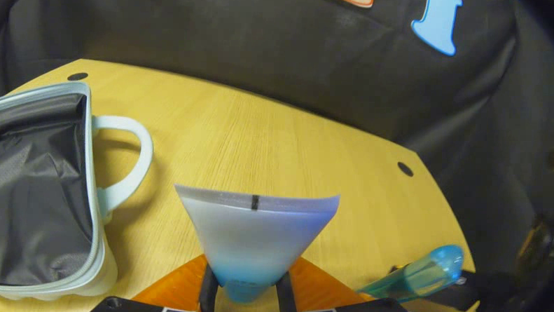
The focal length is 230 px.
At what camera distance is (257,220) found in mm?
67

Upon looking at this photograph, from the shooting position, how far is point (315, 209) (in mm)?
69

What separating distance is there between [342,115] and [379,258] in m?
0.391

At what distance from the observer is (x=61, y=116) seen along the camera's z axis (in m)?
0.201

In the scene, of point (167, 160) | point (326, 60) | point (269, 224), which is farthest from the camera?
point (326, 60)

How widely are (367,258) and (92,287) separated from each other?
28.6 cm

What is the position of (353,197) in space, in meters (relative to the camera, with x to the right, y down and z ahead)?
(0.119, 0.071, 0.328)

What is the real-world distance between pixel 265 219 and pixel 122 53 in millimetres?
626

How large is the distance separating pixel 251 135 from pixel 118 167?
0.217 metres

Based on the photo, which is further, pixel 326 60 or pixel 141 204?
pixel 326 60

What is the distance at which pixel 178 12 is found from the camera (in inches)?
14.01

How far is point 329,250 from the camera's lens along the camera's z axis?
9.20 inches

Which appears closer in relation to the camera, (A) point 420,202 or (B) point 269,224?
(B) point 269,224

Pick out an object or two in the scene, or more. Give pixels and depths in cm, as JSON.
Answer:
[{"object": "wooden table", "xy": [293, 144], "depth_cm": 38.8}]

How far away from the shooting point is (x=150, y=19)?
14.17 inches

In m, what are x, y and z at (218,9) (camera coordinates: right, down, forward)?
(-0.109, -0.343, 0.356)

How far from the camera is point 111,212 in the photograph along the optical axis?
0.143 m

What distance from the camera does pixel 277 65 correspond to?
45.5 centimetres
